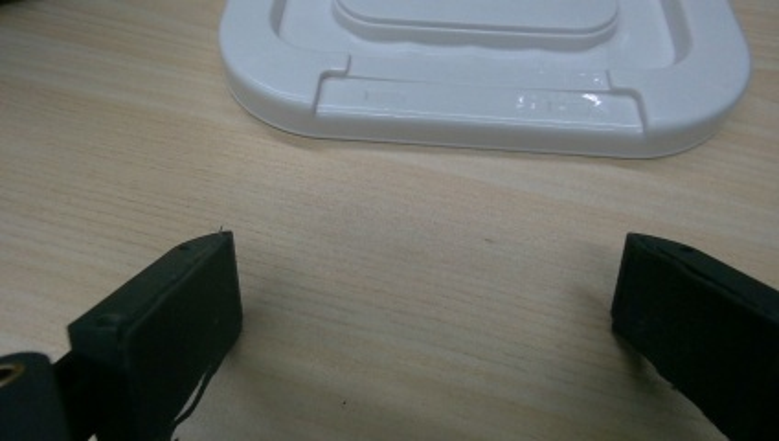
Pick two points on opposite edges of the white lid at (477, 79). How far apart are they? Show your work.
True span: about 15.5 cm
Endpoints: (228, 79), (746, 79)
Span in the image = 746 - 228 = 518 px
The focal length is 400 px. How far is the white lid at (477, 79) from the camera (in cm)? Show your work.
Depth = focal length * true span / span in the image = 400 * 15.5 / 518 = 12.0 cm
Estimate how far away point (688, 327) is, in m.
0.07
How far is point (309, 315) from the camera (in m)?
0.10
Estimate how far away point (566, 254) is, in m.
0.11
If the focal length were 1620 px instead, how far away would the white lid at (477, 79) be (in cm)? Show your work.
Depth = focal length * true span / span in the image = 1620 * 15.5 / 518 = 48.5 cm
